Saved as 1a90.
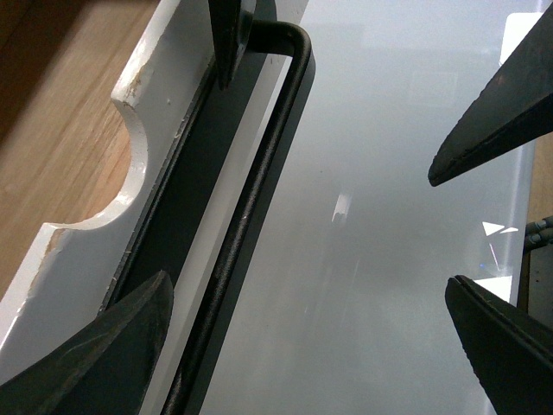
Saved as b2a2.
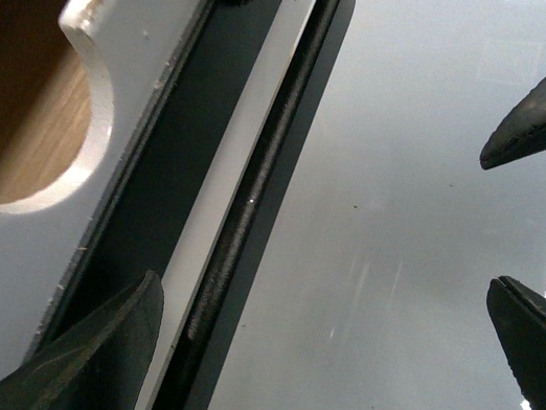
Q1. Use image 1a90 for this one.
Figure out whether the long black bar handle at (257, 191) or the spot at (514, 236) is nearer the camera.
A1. The long black bar handle at (257, 191).

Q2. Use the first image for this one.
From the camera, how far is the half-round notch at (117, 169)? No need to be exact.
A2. 18 cm.

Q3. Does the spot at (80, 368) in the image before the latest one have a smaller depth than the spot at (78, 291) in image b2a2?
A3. Yes.

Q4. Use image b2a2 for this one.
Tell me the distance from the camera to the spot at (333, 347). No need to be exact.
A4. 24 cm.

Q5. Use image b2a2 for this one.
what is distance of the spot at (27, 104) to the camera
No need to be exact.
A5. 20 cm.

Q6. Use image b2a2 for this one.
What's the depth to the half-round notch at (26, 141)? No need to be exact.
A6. 20 cm.

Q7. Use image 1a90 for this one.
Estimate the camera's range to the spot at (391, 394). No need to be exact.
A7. 23 cm.

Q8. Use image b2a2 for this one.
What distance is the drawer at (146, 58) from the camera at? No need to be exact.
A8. 9 cm.

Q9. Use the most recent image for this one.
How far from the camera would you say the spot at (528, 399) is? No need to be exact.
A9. 9 cm.

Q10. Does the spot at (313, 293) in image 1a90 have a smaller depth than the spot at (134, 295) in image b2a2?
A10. No.

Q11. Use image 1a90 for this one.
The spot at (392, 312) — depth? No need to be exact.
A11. 25 cm.

